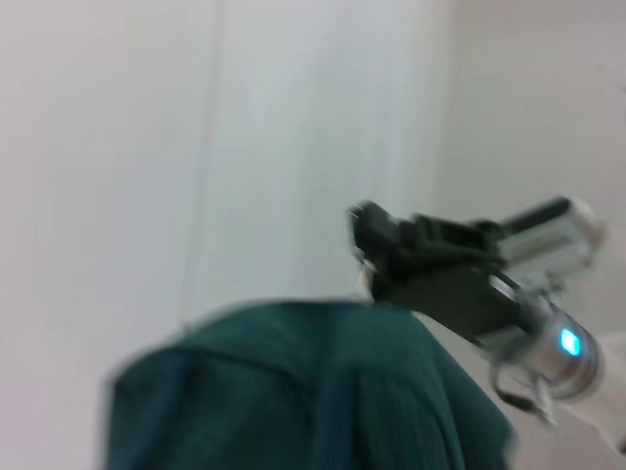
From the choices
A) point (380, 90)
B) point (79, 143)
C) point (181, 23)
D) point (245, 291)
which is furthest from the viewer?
point (380, 90)

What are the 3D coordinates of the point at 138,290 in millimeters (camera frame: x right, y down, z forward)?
(-169, 53, 602)

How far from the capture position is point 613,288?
1.396m

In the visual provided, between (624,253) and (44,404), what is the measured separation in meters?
1.296

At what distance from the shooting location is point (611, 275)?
1397 mm

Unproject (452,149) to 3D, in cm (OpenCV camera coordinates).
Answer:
(37.2, -22.5, 152.6)

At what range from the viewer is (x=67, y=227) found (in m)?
0.518

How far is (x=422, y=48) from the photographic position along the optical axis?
1.261m

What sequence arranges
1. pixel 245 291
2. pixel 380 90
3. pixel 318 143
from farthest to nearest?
pixel 380 90 > pixel 318 143 > pixel 245 291

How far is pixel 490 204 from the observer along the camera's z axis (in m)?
1.494

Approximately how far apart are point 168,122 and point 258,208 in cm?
20.1

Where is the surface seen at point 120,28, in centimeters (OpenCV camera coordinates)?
(-16.8, -18.9, 54.6)

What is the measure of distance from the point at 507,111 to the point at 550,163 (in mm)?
165

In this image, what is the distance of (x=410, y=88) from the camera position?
122.9cm

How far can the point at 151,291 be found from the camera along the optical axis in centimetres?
61.8

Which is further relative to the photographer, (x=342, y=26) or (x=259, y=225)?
(x=342, y=26)

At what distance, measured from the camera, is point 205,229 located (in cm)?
68.7

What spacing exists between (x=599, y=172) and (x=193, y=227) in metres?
1.104

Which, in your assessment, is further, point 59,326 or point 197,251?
point 197,251

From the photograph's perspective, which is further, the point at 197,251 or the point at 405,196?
the point at 405,196

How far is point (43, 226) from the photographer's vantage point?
0.497 m

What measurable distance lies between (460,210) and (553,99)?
339mm

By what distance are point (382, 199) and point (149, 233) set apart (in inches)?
25.35
